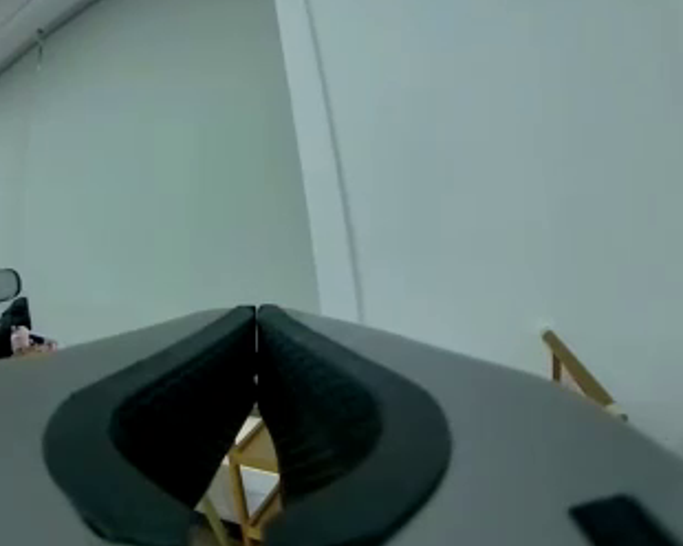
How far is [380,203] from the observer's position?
2.670ft

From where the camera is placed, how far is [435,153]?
0.76 metres

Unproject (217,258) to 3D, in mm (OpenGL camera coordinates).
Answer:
(-418, 34, -1107)

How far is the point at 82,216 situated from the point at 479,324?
1.59m

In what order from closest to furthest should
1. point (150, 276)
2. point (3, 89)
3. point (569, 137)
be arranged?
1. point (569, 137)
2. point (150, 276)
3. point (3, 89)

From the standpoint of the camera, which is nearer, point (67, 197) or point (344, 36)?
point (344, 36)

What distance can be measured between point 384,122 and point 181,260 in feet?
2.79

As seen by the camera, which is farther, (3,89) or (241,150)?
(3,89)

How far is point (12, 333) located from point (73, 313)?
63.6 centimetres

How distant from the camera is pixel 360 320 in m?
0.87

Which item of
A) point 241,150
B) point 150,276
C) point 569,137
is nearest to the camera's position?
point 569,137

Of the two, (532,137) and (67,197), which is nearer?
(532,137)

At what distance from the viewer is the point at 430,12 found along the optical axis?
68.7cm

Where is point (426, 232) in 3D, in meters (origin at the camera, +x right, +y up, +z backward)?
(0.199, 0.089, -0.803)

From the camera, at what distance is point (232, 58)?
3.178 ft

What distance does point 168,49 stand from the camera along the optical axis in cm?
101.7

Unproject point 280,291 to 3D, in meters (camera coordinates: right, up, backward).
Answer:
(-0.187, -0.063, -1.078)

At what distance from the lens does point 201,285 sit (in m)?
1.14

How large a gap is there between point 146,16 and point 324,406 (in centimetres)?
170.1

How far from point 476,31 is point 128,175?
133.6 centimetres

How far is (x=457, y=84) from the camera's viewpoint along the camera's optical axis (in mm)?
717

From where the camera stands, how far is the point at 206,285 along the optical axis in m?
1.13

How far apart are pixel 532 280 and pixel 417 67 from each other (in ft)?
1.87
